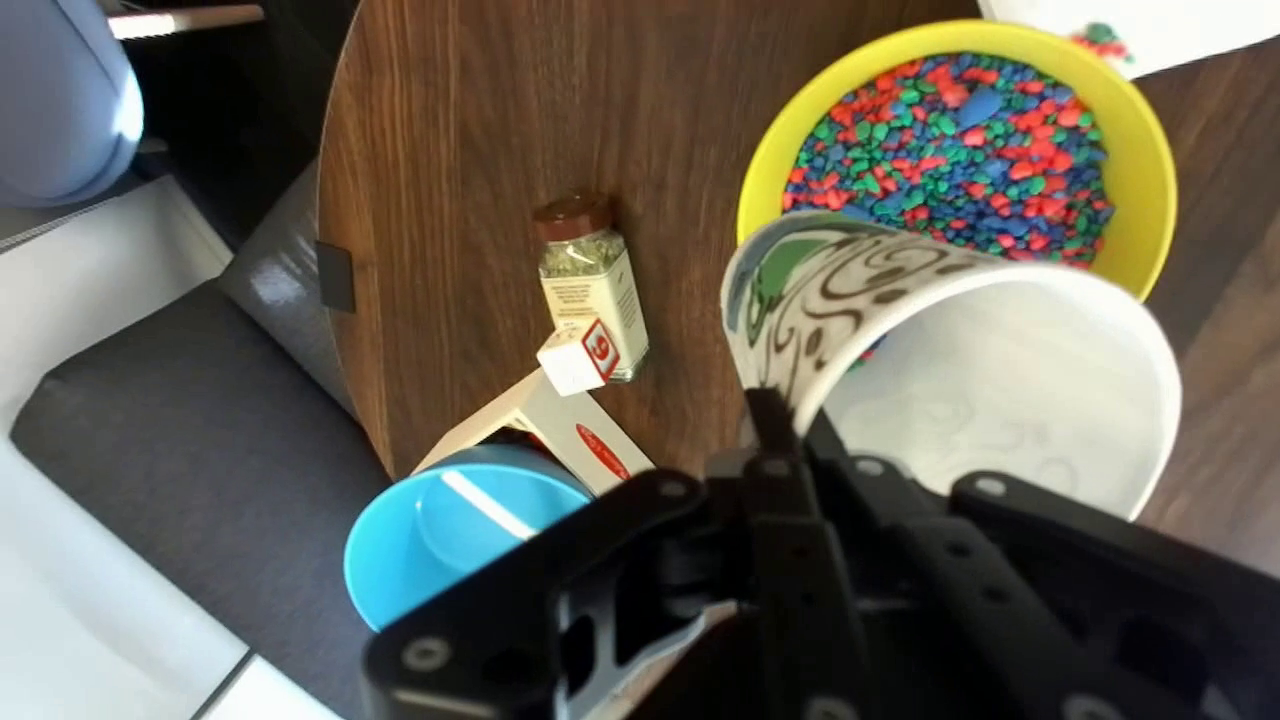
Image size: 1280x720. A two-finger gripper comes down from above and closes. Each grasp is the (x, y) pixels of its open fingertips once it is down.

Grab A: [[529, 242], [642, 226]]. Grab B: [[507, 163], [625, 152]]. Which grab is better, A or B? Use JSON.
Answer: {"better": "A", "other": "misses"}

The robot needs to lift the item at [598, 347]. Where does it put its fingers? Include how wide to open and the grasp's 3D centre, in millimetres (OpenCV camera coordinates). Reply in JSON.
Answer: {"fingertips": [[516, 278], [642, 263]], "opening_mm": 80, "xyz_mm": [-39, -52, 417]}

